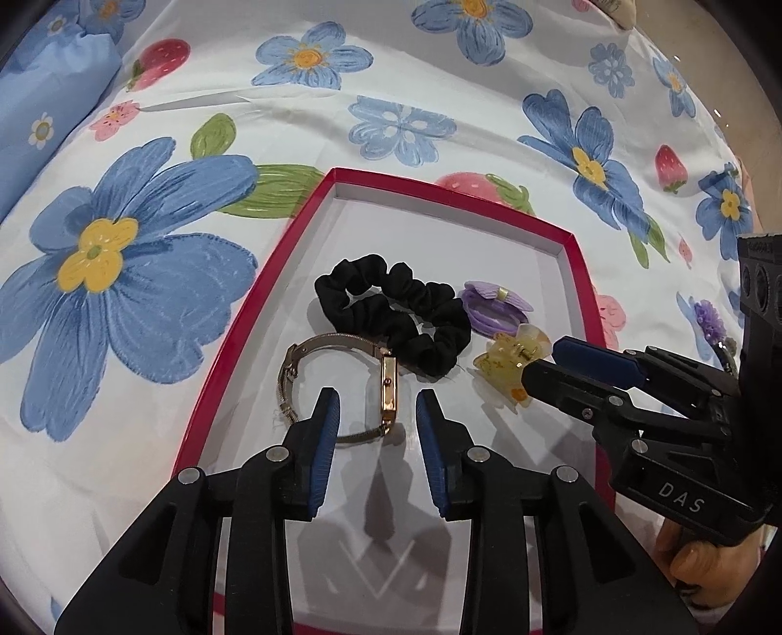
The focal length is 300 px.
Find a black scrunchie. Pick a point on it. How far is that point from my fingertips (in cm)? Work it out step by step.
Where the fingertips would meet: at (376, 399), depth: about 13.1 cm
Black scrunchie: at (391, 307), depth: about 16.3 cm
Forward = object depth - fingertip depth = 16.3 - 13.1 = 3.2 cm
Right of the fingertips: about 0.8 cm
Down from the fingertips: about -4.2 cm
Total distance = sqrt(forward^2 + right^2 + down^2) = sqrt(3.2^2 + 0.8^2 + (-4.2)^2) = 5.3 cm
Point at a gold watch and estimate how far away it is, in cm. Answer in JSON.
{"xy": [388, 386], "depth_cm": 13.4}
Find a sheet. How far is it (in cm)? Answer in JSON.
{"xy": [146, 293], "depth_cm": 14.8}
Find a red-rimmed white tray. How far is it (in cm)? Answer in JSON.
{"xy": [567, 239], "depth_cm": 21.6}
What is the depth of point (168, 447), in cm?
11.4
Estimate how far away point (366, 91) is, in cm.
27.4
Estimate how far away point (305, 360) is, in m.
0.156
